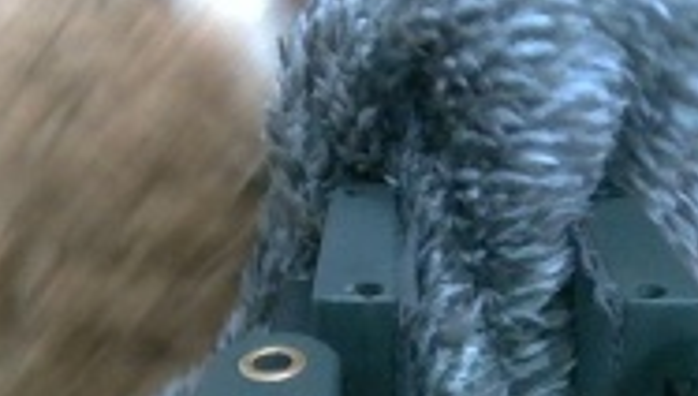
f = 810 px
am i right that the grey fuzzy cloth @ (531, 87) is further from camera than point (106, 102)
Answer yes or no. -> No
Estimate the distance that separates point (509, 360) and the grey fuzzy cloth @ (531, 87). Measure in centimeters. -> 3.1
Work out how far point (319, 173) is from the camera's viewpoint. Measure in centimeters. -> 10.6
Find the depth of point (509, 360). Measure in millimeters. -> 91
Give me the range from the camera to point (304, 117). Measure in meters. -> 0.106
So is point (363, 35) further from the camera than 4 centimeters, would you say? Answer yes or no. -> Yes
